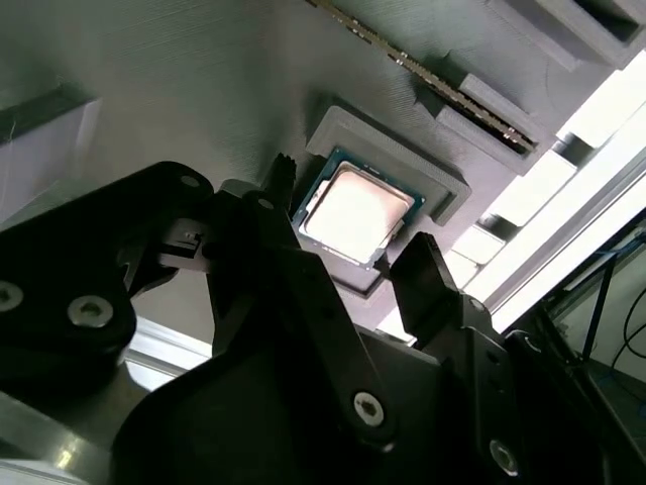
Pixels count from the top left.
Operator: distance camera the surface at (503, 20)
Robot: 12.0 centimetres
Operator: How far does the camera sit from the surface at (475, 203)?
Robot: 15.3 centimetres
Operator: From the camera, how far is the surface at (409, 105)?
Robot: 13.4 centimetres
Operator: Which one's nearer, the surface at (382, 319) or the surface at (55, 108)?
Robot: the surface at (55, 108)
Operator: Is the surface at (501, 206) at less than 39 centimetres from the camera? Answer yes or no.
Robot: yes
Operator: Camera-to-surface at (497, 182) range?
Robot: 14.8 centimetres
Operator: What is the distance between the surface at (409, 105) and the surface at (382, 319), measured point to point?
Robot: 10.0 centimetres
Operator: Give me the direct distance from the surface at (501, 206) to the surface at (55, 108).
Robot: 16.3 centimetres
